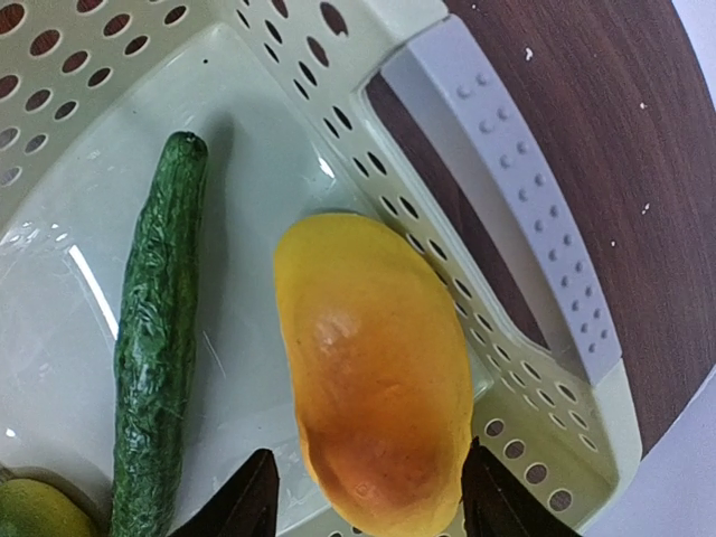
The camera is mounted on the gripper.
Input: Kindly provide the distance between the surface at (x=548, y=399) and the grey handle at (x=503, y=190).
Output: Just about 3 inches.
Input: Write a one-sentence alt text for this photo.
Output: A gripper reaches toward a yellow-orange fruit lying beside a cucumber in a white plastic basket.
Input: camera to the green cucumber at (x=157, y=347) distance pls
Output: Somewhere near 4 inches.
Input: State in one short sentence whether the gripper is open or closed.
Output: The gripper is open.
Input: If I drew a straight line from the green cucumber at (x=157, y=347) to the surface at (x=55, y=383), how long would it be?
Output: Just about 3 inches.
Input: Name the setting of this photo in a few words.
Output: Inside a white perforated plastic basket
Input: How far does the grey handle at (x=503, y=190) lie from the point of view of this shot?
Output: That's 2 inches.
